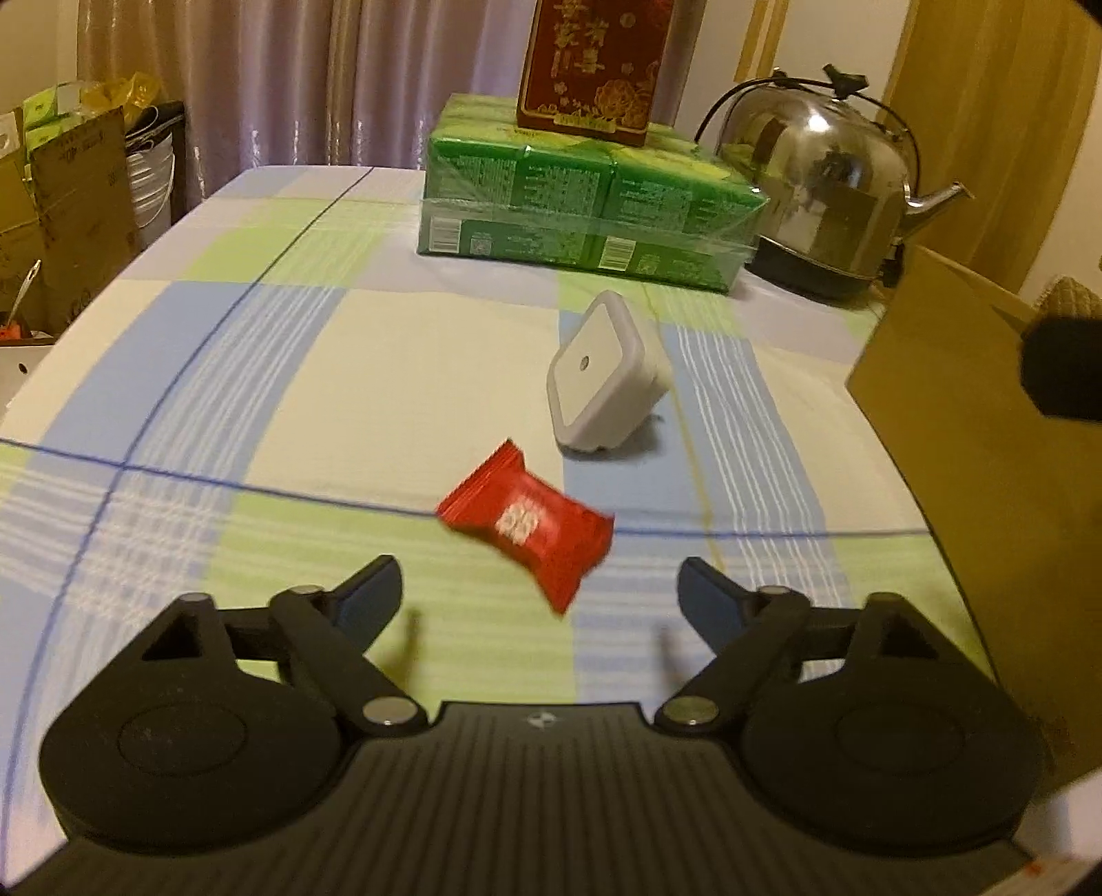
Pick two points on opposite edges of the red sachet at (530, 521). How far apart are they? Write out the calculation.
Physical size ≈ 6.2 cm
Edges: (471, 474), (589, 569)
Size in pixels = √((589 - 471)² + (569 - 474)²) = 151 px
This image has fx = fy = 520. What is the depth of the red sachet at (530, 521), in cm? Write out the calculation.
Depth = focal length · physical size / size in pixels = 520 · 6.2 / 151 = 21.4 cm
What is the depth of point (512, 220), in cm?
34.9
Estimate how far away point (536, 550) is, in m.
0.192
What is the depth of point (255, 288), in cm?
30.4
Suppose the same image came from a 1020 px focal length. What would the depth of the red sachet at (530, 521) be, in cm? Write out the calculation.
Depth = focal length · physical size / size in pixels = 1020 · 6.2 / 151 = 41.9 cm
